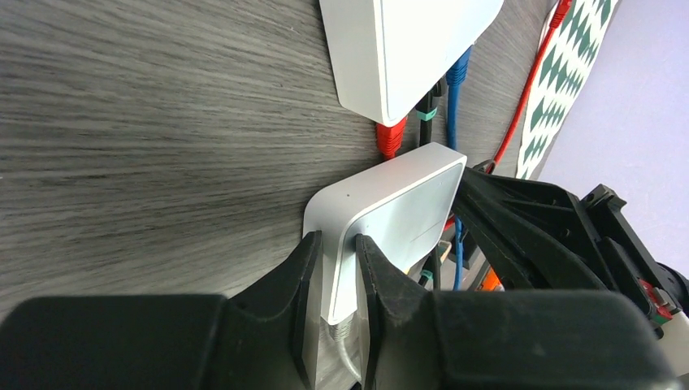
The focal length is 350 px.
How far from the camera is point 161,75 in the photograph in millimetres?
87

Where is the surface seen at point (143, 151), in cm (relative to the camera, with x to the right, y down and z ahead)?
(-5.2, -1.1, 9.1)

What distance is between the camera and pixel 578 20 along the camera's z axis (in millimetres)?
405

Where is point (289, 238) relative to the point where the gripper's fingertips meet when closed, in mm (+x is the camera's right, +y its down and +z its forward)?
(-21, 1, 5)

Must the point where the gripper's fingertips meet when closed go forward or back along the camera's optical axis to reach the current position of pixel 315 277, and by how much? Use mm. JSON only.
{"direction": "back", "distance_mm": 41}

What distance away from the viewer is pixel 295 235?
157mm

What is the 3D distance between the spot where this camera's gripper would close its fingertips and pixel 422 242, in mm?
81

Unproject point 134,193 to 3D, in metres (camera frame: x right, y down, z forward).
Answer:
(-0.056, 0.000, 0.094)

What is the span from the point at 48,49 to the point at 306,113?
0.076 m

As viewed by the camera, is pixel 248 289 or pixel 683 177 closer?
pixel 248 289

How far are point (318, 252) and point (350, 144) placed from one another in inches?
2.29

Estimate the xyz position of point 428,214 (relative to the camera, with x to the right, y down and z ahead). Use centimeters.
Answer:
(4.7, 1.1, 19.8)

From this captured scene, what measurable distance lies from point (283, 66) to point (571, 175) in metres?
0.767

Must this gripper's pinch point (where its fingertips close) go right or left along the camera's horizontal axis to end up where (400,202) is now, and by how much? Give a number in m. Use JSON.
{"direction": "right", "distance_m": 0.029}

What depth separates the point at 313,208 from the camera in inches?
5.82

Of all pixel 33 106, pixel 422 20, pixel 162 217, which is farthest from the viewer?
pixel 422 20

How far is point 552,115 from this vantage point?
20.89 inches

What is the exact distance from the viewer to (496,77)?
0.273 m

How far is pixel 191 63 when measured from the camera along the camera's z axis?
0.299 ft

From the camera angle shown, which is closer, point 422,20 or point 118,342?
point 118,342

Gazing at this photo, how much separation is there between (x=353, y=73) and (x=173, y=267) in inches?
3.54

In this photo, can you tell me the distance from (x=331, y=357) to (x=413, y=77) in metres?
0.196

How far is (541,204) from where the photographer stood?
8.69 inches

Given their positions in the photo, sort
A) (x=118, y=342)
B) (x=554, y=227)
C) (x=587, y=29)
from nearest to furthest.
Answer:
(x=118, y=342) < (x=554, y=227) < (x=587, y=29)

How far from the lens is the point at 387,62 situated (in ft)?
0.386

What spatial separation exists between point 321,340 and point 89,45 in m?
0.197

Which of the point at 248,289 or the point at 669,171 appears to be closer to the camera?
the point at 248,289
